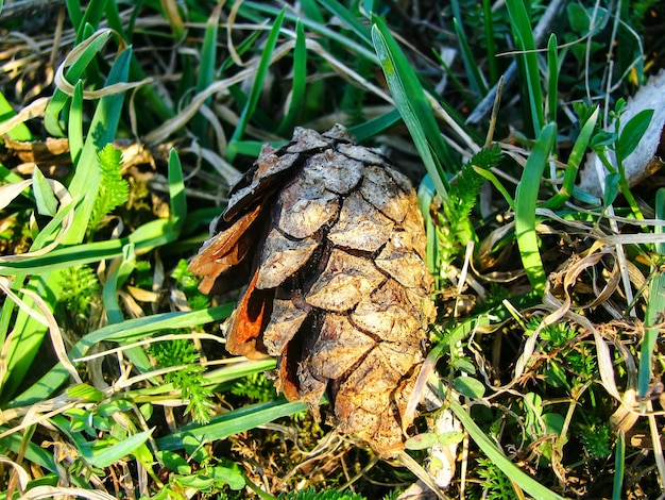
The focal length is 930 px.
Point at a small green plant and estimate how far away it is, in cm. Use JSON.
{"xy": [109, 185], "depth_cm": 15.2}
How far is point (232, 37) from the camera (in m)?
0.190
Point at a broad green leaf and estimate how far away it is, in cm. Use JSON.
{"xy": [92, 148], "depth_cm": 15.5}
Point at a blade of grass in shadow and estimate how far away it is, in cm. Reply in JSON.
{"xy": [120, 336], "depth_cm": 14.3}
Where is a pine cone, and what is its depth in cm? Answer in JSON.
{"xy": [327, 279], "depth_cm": 13.2}
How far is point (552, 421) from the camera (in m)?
0.138
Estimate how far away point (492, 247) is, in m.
0.148
